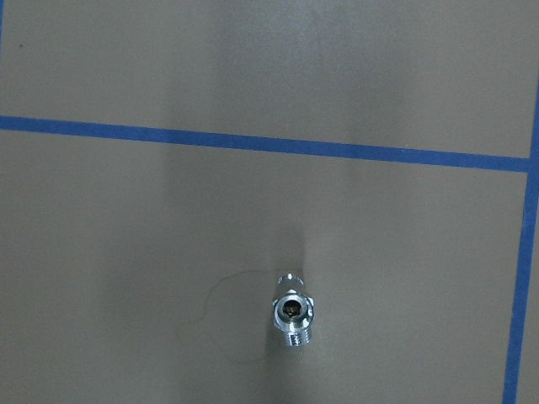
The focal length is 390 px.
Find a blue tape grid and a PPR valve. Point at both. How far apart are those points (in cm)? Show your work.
Blue tape grid: pixel (343, 151), depth ≈ 28.3 cm
PPR valve: pixel (292, 305), depth ≈ 24.6 cm
Difference in the image plane ≈ 11.0 cm
Depth difference = 28.3 - 24.6 = 3.7 cm
Straight-line distance = √(difference in the image plane² + depth difference²) = √(11.0² + 3.7²) = 11.6 cm
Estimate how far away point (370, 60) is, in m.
0.28
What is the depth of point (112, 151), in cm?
28.5
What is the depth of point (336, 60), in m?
0.28
